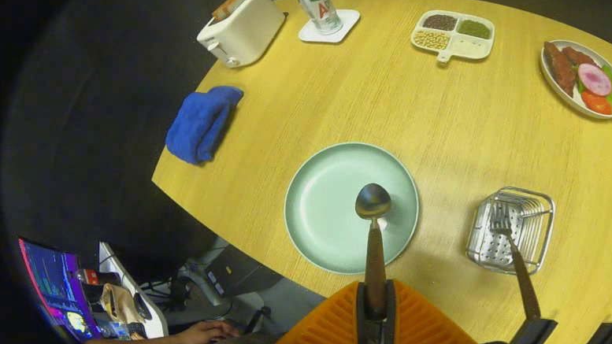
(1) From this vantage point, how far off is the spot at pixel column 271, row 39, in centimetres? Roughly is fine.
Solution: 64
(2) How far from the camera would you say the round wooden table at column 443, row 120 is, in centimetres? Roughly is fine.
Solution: 36
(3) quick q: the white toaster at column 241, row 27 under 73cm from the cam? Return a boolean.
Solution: true
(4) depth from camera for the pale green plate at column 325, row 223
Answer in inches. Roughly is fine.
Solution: 16
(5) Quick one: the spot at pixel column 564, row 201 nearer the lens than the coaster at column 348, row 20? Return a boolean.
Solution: true
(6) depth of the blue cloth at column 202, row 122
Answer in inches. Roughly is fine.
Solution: 21
